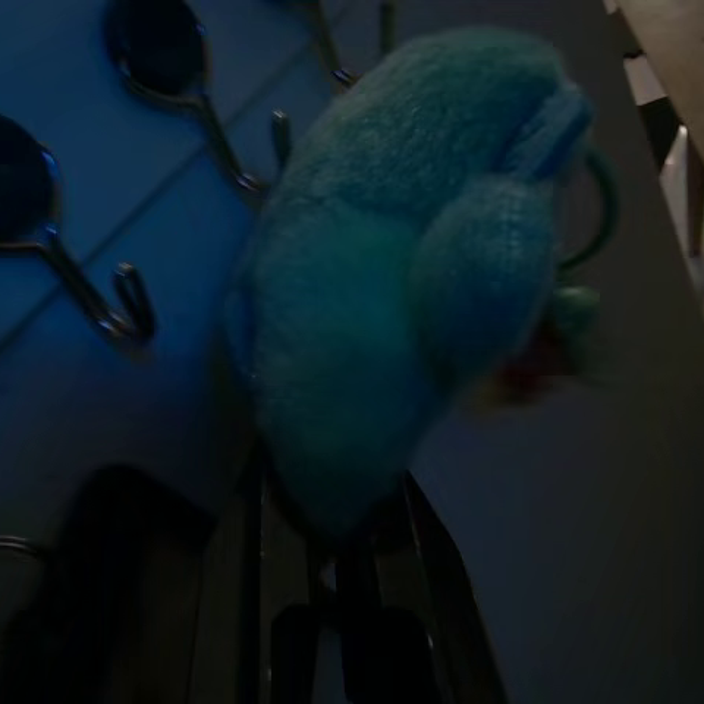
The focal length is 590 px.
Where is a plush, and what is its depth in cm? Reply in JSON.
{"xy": [404, 280], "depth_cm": 7.0}
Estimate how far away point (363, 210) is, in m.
0.075
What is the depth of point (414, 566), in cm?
7.2
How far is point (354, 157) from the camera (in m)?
0.085
